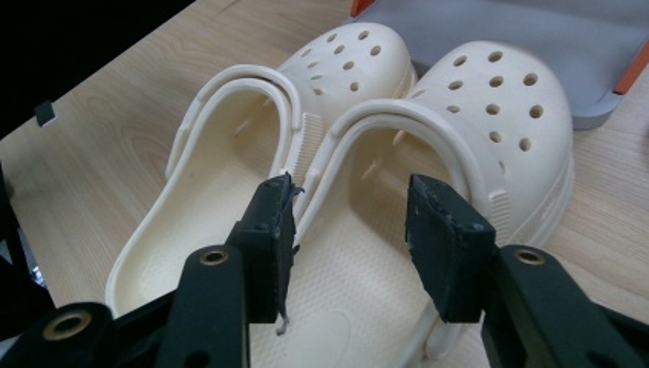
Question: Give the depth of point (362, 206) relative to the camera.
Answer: 8.5 inches

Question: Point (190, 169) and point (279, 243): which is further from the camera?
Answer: point (190, 169)

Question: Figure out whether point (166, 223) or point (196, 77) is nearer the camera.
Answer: point (166, 223)

